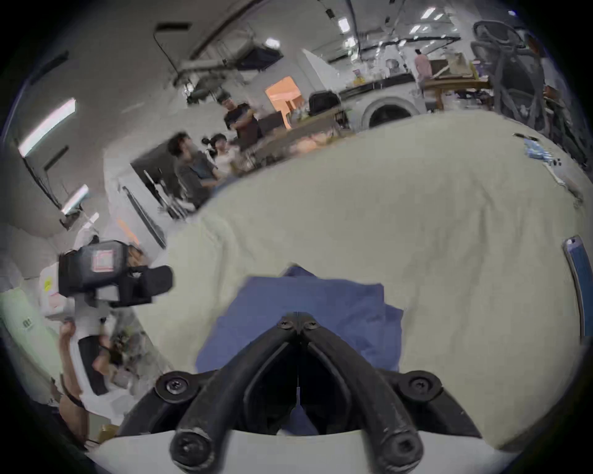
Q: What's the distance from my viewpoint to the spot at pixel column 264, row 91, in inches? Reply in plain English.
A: The photo places the spot at pixel column 264, row 91 at a depth of 183.6 in.
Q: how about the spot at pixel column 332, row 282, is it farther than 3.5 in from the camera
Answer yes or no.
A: Yes
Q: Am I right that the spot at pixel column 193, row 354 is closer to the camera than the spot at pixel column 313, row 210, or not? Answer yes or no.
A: Yes
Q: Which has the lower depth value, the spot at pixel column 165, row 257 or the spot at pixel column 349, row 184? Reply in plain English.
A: Measured from the camera, the closer of the spot at pixel column 165, row 257 and the spot at pixel column 349, row 184 is the spot at pixel column 349, row 184.
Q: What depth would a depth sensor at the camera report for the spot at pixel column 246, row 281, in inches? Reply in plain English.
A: The camera is separated from the spot at pixel column 246, row 281 by 11.9 in.
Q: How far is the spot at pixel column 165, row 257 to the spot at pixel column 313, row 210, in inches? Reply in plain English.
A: The vector from the spot at pixel column 165, row 257 to the spot at pixel column 313, row 210 has a length of 32.0 in.
